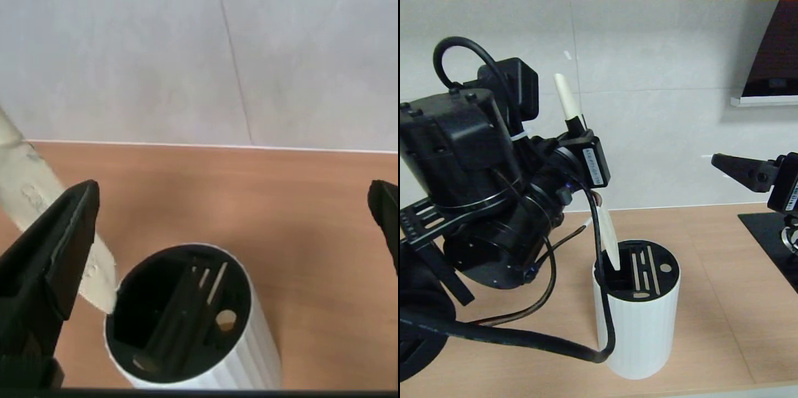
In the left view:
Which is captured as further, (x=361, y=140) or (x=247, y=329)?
(x=361, y=140)

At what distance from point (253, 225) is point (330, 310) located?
0.212m

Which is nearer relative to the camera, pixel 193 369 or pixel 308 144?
pixel 193 369

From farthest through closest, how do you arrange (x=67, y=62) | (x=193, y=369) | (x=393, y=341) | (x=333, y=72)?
1. (x=67, y=62)
2. (x=333, y=72)
3. (x=393, y=341)
4. (x=193, y=369)

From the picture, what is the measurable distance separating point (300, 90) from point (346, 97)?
0.082 metres

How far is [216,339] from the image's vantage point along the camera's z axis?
0.313 metres

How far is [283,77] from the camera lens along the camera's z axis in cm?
64.0

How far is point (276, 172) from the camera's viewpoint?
0.748 meters

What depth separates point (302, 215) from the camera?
64.3 cm

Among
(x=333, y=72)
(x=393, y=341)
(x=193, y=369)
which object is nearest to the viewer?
(x=193, y=369)

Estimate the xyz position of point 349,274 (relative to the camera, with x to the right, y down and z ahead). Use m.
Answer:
(0.226, 0.114, 0.530)

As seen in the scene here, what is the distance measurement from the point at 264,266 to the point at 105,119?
1.873 feet

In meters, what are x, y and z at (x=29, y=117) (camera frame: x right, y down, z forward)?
(-0.489, -0.234, 1.044)

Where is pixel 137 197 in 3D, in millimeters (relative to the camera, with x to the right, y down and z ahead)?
(-142, -3, 836)

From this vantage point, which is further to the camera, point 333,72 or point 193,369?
point 333,72

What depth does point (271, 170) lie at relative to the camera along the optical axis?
75.5cm

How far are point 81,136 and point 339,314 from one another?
81.2cm

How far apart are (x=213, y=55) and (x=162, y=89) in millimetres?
155

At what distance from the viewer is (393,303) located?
18.85 inches

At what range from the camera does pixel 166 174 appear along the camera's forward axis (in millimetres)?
872

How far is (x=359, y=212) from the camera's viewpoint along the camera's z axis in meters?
0.608

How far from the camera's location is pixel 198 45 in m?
0.663

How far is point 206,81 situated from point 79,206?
64.6cm
